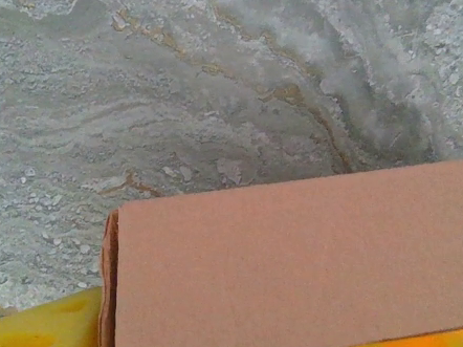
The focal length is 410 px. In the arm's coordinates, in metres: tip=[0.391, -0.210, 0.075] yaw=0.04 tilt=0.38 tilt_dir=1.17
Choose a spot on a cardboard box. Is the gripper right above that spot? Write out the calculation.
Cardboard box: at (234, 284)
Going straight down, the gripper lands at: (187, 235)
Error right in the picture ≈ -0.001 m
Error up in the picture ≈ 0.016 m (as if seen from straight overhead; perspective puts the point's pixel below the landing spot)
Picture right, in the arm's axes = (cos(yaw), sin(yaw)) = (cos(0.04), sin(0.04)) = (0.999, 0.040)
Picture up, in the arm's axes = (-sin(yaw), cos(yaw)) = (-0.040, 0.999)
Move = error right × picture right + error up × picture up = -0.001 × (0.999, 0.040) + 0.016 × (-0.040, 0.999) = (-0.002, 0.016) m
Target = tip + move = (0.391, -0.210) + (-0.002, 0.016) = (0.389, -0.194) m
Distance to move = √((-0.002)² + 0.016²) = 0.016 m
Lined up (within 0.02 m)? 0.016 < 0.02, so yes
